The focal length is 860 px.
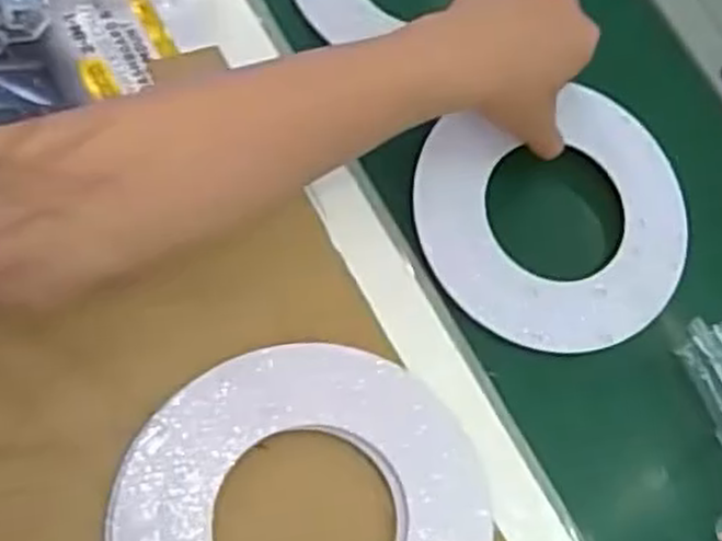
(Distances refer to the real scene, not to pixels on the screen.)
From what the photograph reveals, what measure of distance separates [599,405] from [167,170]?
29.6 centimetres

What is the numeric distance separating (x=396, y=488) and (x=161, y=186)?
20.8 centimetres

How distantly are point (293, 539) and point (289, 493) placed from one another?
2.4cm

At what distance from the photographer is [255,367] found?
490 mm

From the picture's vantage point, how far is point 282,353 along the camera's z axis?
0.495m

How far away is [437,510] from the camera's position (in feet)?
1.544

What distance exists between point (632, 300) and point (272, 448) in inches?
10.18

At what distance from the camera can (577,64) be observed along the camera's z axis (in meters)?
0.525

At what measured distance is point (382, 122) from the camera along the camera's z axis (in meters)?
0.479

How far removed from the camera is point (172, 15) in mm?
623

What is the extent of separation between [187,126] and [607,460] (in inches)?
12.37

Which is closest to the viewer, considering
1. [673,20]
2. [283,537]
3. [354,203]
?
[283,537]

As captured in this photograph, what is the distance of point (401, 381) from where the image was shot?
491 millimetres

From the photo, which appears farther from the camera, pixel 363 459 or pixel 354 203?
pixel 354 203

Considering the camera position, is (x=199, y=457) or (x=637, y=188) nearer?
(x=199, y=457)

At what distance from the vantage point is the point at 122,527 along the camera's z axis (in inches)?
17.90

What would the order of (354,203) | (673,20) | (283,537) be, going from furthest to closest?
(673,20)
(354,203)
(283,537)

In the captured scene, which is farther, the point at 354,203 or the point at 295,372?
the point at 354,203

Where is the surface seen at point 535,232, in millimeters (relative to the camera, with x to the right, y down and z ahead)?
(117, -25, 568)

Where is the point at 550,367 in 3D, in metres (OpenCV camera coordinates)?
(0.123, 0.063, 0.544)

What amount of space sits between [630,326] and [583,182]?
10.5 cm

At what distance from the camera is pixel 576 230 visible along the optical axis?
0.574 m

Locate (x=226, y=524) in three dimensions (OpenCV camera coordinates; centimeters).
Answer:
(-7.0, 13.5, 46.2)
